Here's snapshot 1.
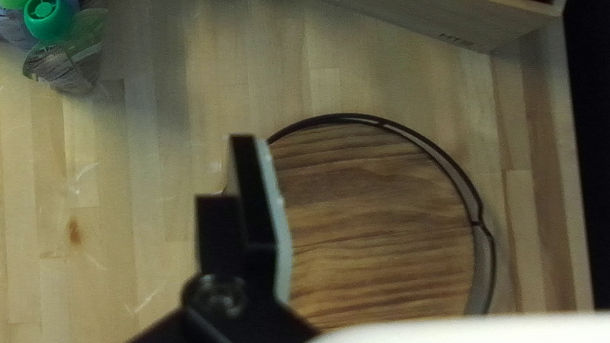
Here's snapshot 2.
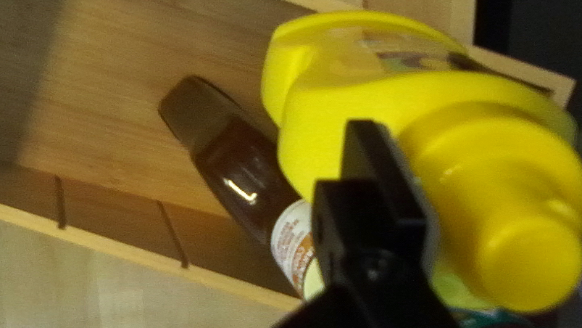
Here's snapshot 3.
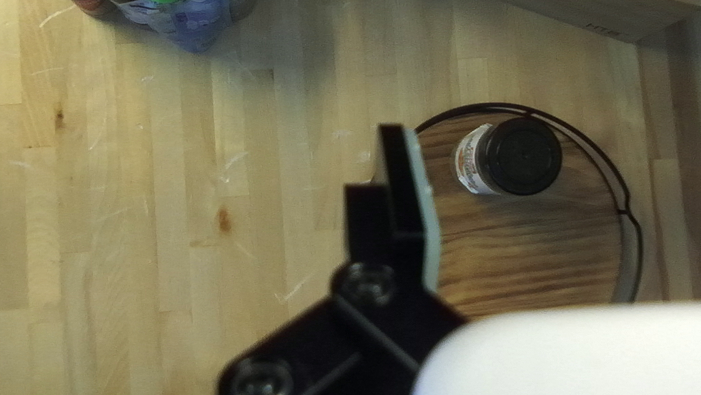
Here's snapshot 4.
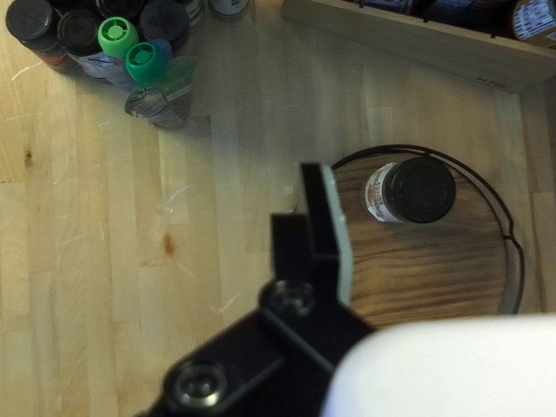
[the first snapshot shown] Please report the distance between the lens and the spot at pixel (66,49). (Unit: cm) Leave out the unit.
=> 50.6
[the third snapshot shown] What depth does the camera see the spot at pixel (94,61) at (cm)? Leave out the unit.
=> 63.0
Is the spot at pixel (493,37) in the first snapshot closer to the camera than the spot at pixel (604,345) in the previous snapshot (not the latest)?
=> no
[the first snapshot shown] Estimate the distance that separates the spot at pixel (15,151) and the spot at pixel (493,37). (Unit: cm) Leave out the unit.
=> 42.4
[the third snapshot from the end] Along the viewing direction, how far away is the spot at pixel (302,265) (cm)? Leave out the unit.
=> 26.1
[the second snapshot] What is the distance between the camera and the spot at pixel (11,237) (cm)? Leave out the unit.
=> 42.5
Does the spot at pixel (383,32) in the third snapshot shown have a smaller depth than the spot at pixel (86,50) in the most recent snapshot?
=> no
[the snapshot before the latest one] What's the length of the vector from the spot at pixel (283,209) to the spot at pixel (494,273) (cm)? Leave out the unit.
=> 19.2
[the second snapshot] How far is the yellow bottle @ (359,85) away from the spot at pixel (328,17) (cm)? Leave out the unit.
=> 9.3
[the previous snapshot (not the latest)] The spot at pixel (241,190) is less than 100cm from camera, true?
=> yes
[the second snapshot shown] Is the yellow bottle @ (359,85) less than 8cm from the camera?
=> no
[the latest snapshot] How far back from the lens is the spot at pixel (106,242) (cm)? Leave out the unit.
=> 63.2
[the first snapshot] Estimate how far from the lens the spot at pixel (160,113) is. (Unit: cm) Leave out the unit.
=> 63.4
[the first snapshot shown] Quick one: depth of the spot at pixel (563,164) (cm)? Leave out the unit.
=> 70.7
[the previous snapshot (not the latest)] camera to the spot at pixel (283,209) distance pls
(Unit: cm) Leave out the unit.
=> 64.1
